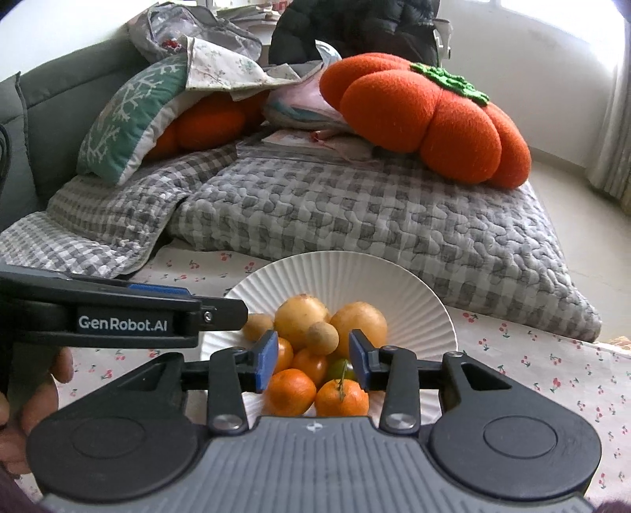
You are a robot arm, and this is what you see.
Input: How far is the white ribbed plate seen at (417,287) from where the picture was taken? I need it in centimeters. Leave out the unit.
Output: 26.3
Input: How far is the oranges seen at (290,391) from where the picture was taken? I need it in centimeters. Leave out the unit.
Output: 18.8
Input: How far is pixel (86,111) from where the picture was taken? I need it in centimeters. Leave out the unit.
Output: 55.6
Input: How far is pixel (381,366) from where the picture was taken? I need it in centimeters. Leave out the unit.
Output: 9.8
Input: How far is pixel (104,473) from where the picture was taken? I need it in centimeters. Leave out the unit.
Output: 3.3
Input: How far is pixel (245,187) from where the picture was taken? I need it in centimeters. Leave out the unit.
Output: 37.3
